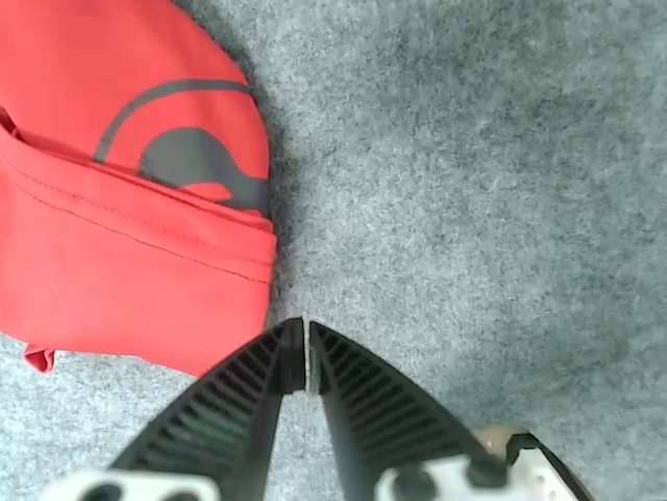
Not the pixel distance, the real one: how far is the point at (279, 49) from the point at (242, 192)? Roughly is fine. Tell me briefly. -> The distance is about 3 inches.
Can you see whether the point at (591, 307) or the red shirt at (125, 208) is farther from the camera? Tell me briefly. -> The point at (591, 307) sits farther back.
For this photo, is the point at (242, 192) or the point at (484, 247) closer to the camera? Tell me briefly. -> Closer: the point at (242, 192)
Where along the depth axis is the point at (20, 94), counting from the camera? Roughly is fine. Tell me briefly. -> The point at (20, 94) sits about 6 inches away.
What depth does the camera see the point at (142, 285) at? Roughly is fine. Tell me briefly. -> 7 inches.
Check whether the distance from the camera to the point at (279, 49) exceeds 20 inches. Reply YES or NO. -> NO.
